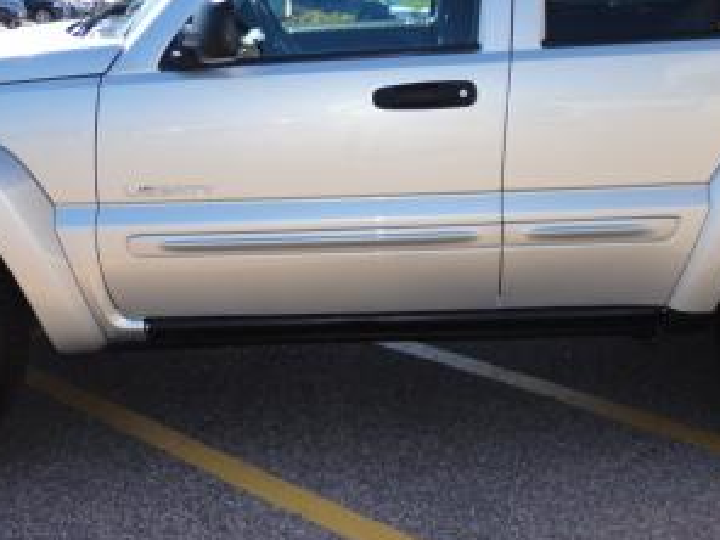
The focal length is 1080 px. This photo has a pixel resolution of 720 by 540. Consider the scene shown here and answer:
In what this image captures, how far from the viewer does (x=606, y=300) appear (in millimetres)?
3534

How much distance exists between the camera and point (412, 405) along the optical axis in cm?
417

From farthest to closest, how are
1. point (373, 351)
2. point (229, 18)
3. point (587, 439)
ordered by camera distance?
point (373, 351) > point (587, 439) > point (229, 18)

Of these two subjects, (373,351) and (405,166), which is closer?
(405,166)

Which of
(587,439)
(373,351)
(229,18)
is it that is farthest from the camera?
(373,351)

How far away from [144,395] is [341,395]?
77 centimetres

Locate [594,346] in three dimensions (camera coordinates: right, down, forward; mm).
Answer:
(1042, 336, 4795)

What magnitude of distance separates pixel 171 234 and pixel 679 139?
1.61 meters

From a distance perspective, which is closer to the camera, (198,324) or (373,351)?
(198,324)

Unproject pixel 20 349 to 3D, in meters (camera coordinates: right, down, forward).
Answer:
(-1.09, 0.25, 3.54)

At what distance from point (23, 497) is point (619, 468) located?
6.26ft

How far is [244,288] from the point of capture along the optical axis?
3450 millimetres

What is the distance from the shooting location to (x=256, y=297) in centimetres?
347

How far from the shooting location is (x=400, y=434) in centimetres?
390

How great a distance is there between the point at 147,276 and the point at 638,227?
155cm

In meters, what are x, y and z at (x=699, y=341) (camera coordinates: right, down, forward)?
(1.53, 0.32, 4.85)

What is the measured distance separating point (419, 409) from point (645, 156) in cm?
136

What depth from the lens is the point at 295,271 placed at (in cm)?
342

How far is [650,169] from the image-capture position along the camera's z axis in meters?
3.33

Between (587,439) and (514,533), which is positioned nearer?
(514,533)

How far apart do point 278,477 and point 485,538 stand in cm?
75

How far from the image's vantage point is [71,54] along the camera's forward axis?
3.34 m

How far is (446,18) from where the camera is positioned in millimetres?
3358
